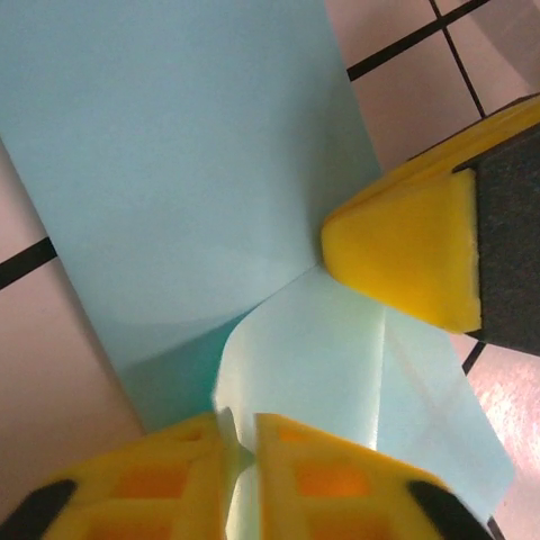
**Question:** How far up or down in the gripper frame must the TCP shift to be aligned with the paper at (185, 137)? Reply in plain English.
**Answer:** The up/down offset of the paper at (185, 137) from the tool axis, in the end effector's frame, is 5.5 cm up.

**Question:** How far to go forward till I'm level with the paper at (185, 137)? Reply in plain English.
**Answer:** The along-axis distance from the fingertips to the paper at (185, 137) works out to 3.6 cm.

**Question:** For the next grasp on the paper at (185, 137), shift left or shift right? Reply in plain English.
**Answer:** From the hand's current position, the paper at (185, 137) is to the left.

